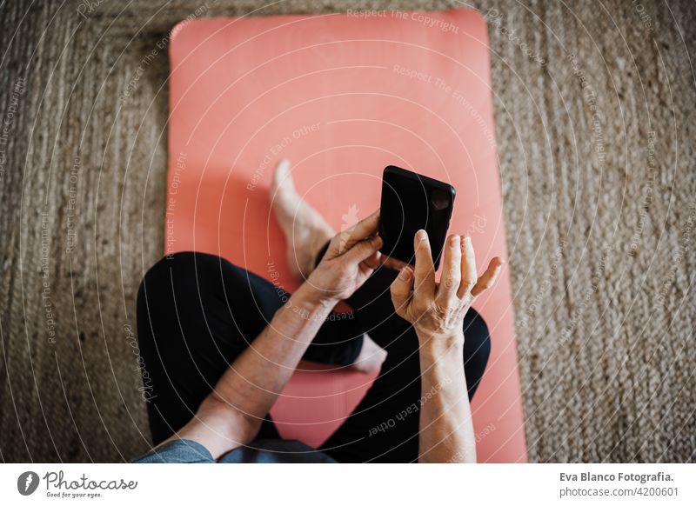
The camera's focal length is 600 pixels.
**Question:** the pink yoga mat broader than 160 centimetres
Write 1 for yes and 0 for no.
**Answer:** 0

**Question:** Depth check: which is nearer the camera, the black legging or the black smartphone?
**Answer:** The black smartphone

